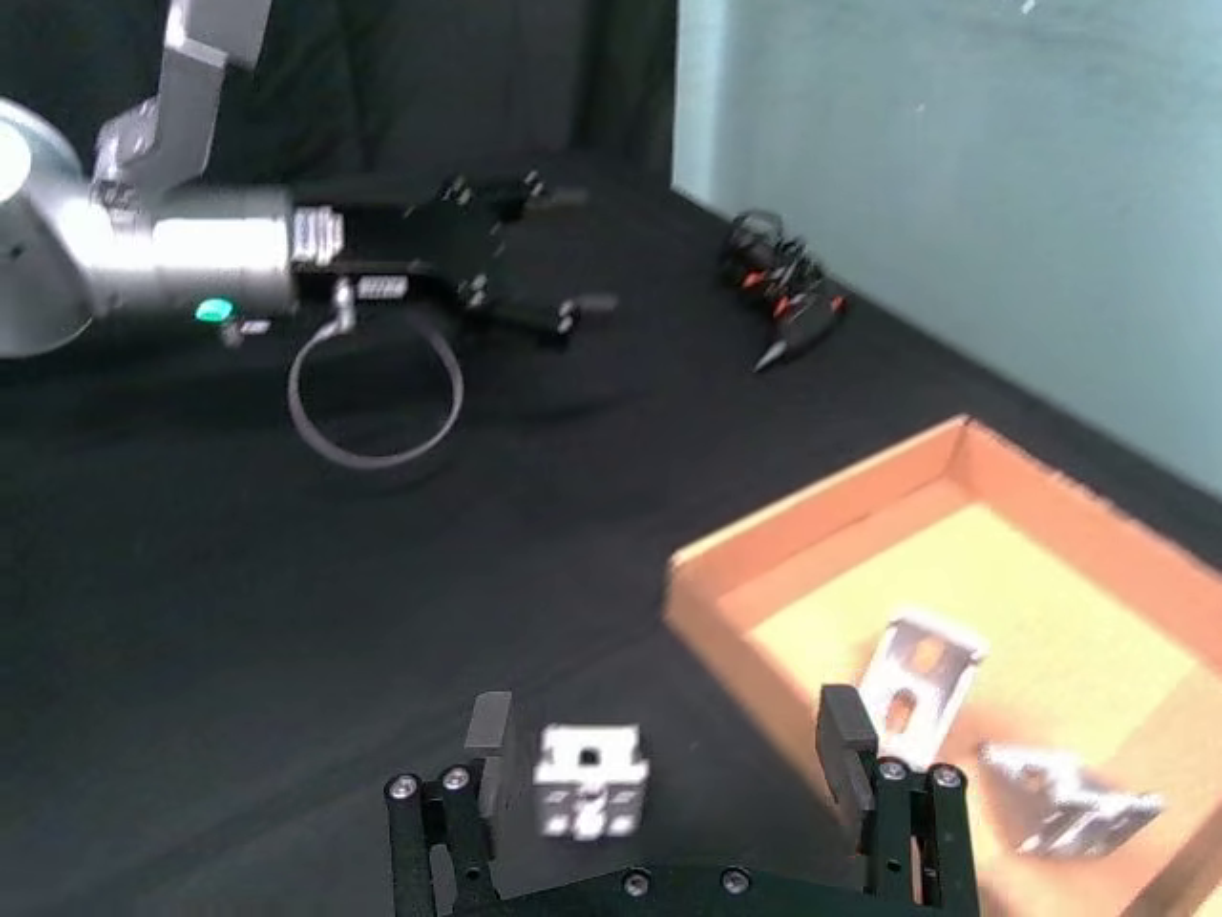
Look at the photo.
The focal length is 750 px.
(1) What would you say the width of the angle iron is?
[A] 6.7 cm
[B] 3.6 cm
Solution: B
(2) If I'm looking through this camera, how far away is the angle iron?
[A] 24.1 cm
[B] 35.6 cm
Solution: A
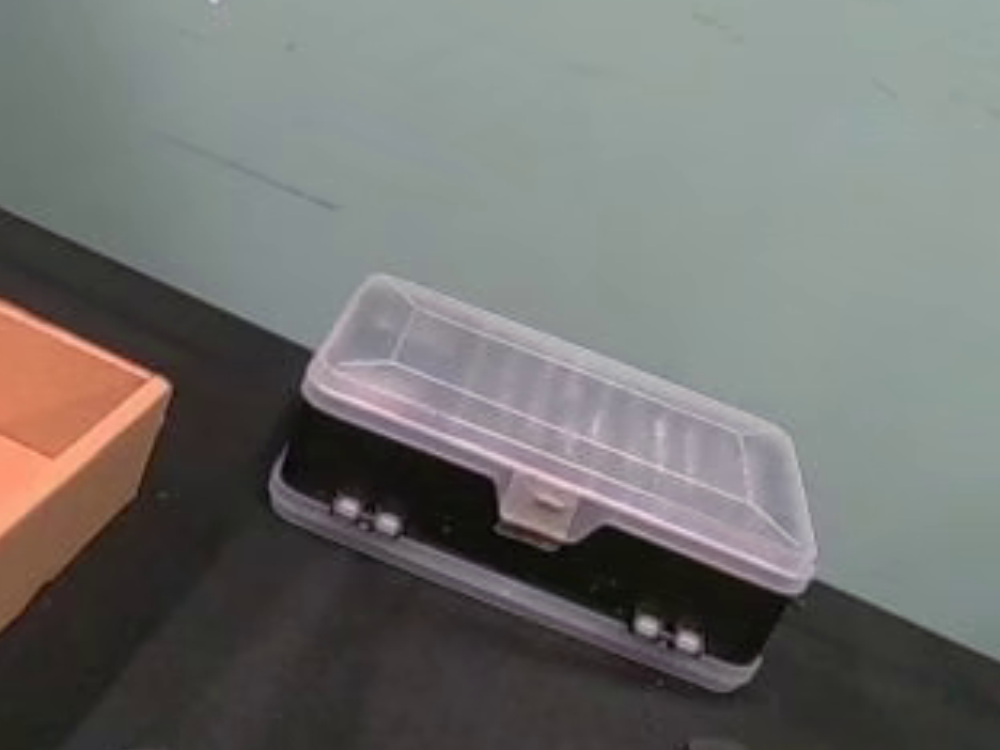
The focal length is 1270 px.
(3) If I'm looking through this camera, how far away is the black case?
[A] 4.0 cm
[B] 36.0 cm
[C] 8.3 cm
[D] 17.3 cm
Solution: B
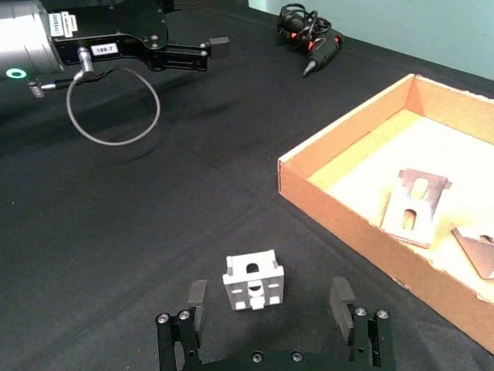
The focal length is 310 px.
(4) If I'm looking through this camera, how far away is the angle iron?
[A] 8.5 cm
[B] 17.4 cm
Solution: B
